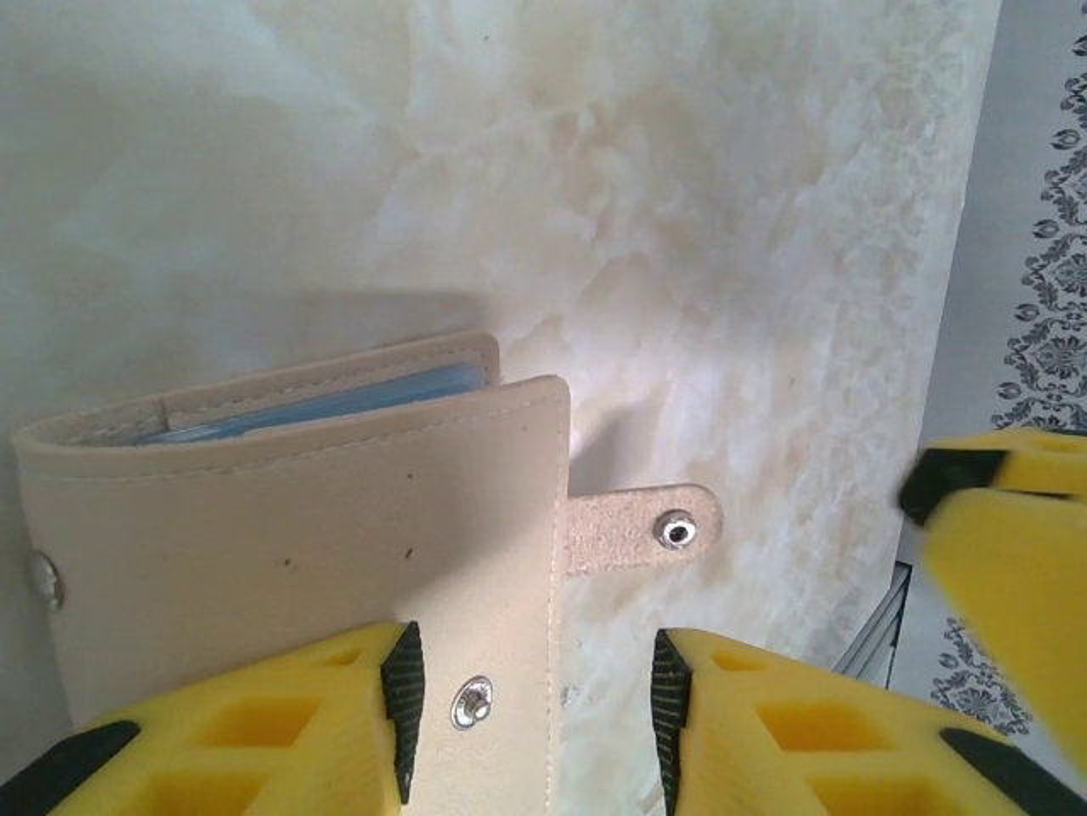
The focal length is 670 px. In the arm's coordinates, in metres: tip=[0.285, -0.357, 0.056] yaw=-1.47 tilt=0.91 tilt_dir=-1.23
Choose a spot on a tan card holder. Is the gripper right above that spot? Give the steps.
Tan card holder: pixel (206, 560)
Where the gripper would land: (475, 627)
Gap right in the image ~ -0.035 m
Gap up in the image ~ 0.022 m
Image right, in the arm's axes = (cos(yaw), sin(yaw)) = (cos(-1.47), sin(-1.47)) = (0.101, -0.995)
Image up, in the arm's axes = (-sin(yaw), cos(yaw)) = (0.995, 0.101)
Move = gap right * image right + gap up * image up = -0.035 * (0.101, -0.995) + 0.022 * (0.995, 0.101) = (0.018, 0.037) m
New position = tip + move = (0.285, -0.357) + (0.018, 0.037) = (0.303, -0.320) m
Length of the move = sqrt(0.018**2 + 0.037**2) = 0.041 m
Lined up (within 0.02 m)? 0.041 >= 0.02, so no
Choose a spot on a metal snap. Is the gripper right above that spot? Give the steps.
Metal snap: pixel (676, 531)
Where the gripper would land: (475, 627)
Gap right in the image ~ 0.039 m
Gap up in the image ~ 0.005 m
Image right, in the arm's axes = (cos(yaw), sin(yaw)) = (cos(-1.47), sin(-1.47)) = (0.101, -0.995)
Image up, in the arm's axes = (-sin(yaw), cos(yaw)) = (0.995, 0.101)
Move = gap right * image right + gap up * image up = 0.039 * (0.101, -0.995) + 0.005 * (0.995, 0.101) = (0.009, -0.038) m
New position = tip + move = (0.285, -0.357) + (0.009, -0.038) = (0.294, -0.395) m
Length of the move = sqrt(0.009**2 + (-0.038)**2) = 0.039 m
Lined up (within 0.02 m)? 0.039 >= 0.02, so no
